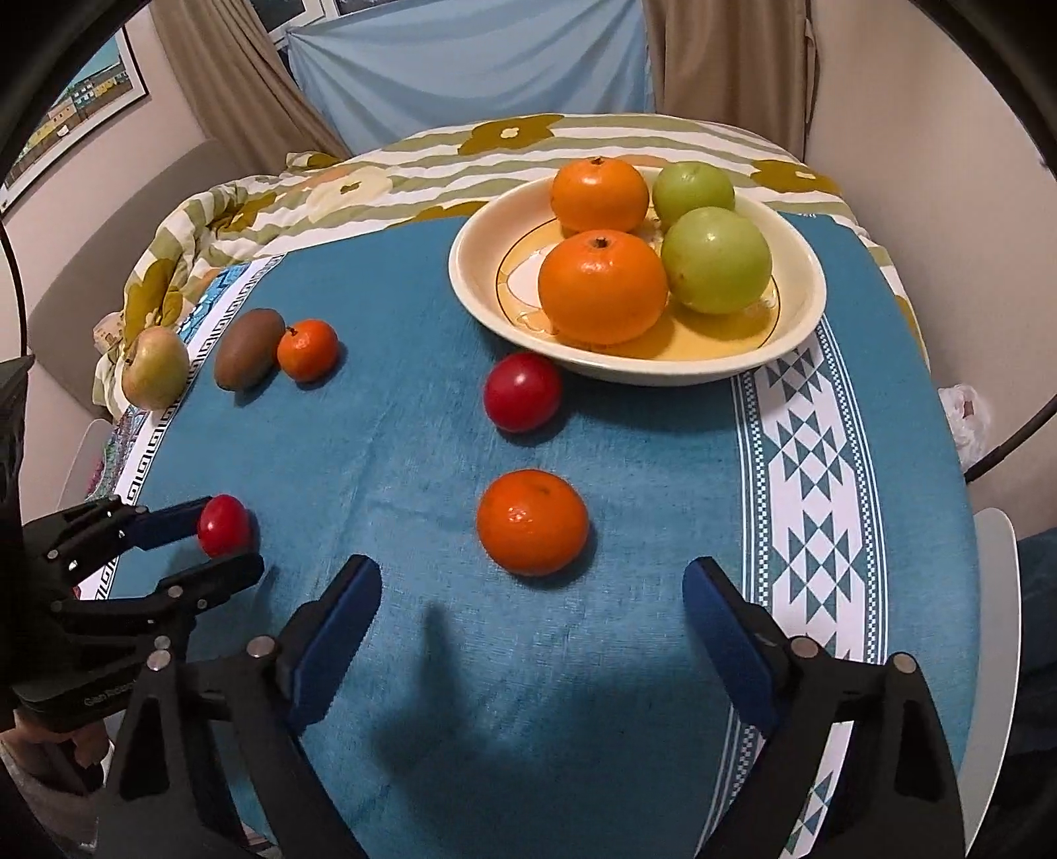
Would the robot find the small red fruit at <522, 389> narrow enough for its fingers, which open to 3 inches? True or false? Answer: true
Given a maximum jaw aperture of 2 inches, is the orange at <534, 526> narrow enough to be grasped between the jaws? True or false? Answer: true
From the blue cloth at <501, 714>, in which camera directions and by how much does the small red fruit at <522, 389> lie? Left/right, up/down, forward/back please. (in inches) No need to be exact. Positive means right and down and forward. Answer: 0, -5, 1
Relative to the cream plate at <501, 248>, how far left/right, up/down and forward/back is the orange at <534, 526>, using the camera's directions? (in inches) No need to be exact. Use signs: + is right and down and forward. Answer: 1, 6, -4
